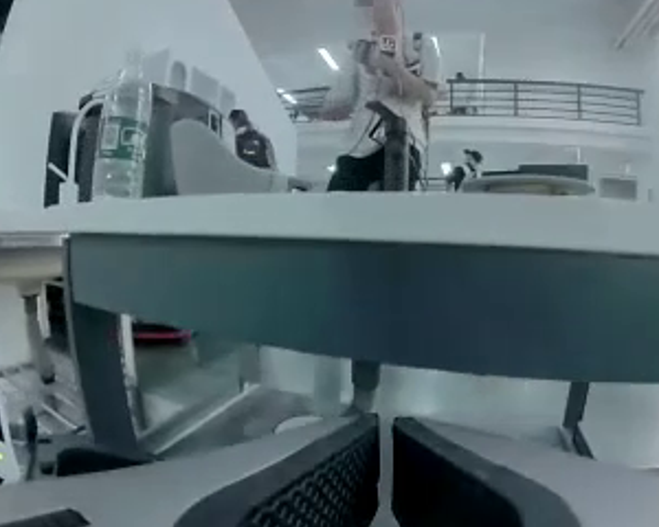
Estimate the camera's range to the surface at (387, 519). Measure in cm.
33.2 cm
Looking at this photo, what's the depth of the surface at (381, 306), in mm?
203 mm
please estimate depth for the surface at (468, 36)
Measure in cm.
544.4 cm
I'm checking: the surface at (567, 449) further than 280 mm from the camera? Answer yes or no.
yes
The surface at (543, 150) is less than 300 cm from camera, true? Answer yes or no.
no
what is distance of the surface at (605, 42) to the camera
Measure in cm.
426.3 cm
